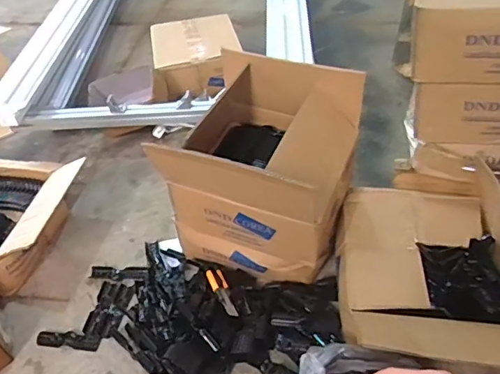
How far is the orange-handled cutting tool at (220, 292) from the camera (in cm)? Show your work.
Edge pixels: (210, 269), (234, 316)
True span parallel to the image plane ≈ 10.8 cm
Span in pixels = √((234 − 210)² + (316 − 269)²) = 53 px
Focal length ≈ 500 px
Distance from the camera = focal length × true span / span in pixels = 500 × 10.8 / 53 = 101.9 cm
